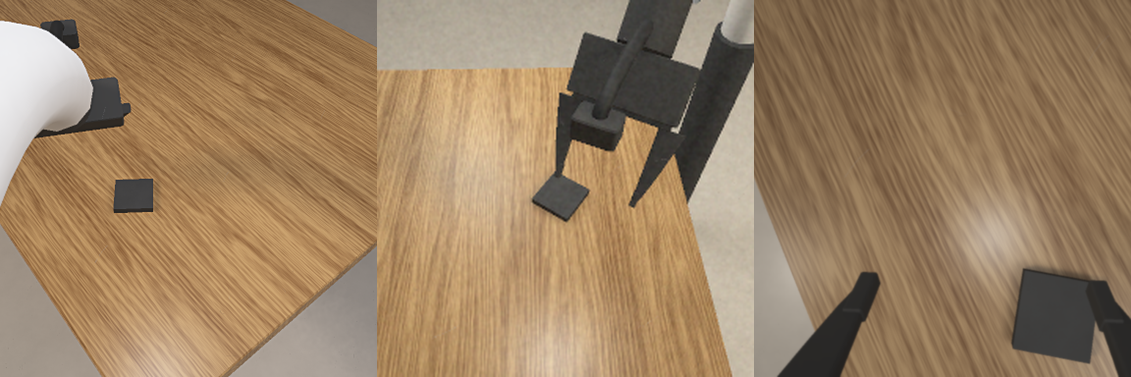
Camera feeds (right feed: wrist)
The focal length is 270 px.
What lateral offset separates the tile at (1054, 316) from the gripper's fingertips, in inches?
Approximately 2.1 in to the right.

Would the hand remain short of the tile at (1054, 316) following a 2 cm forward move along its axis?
yes

